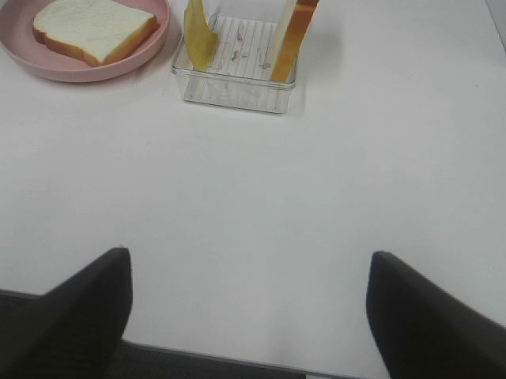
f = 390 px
Determine how far the end effector tips are from the bread near (x=97, y=31). A rough figure will do. Tell me briefly.

44 centimeters, roughly.

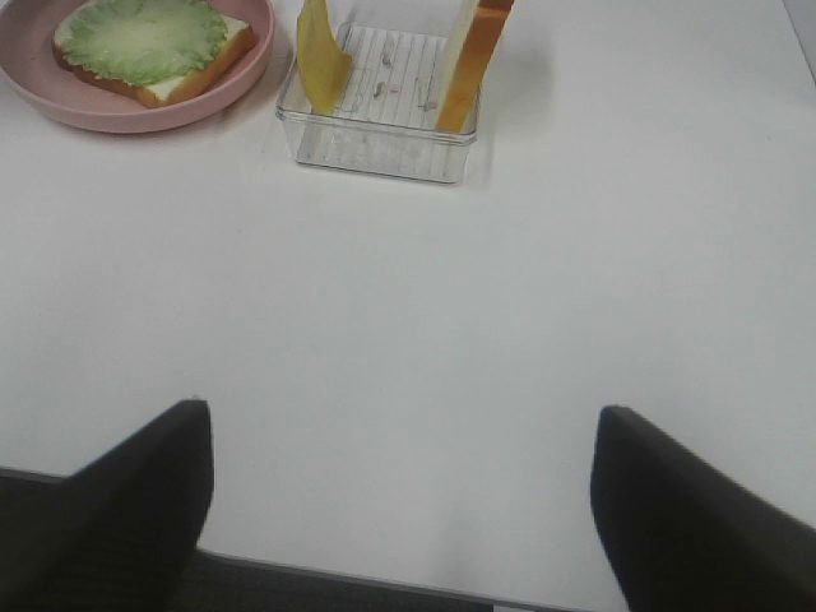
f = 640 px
Determine how far the end effector tips are from the cheese near (x=324, y=66). A rough figure will do. Tell me briefly.

40 centimeters, roughly.

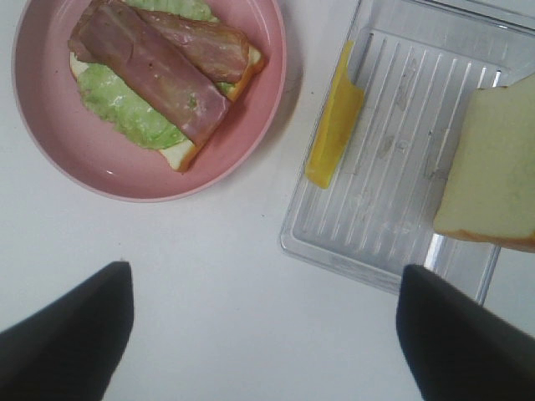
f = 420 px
Determine how far the end effector tips are from the bread near (x=487, y=205). A rough figure will do. Tell me briefly.

18 centimeters, roughly.

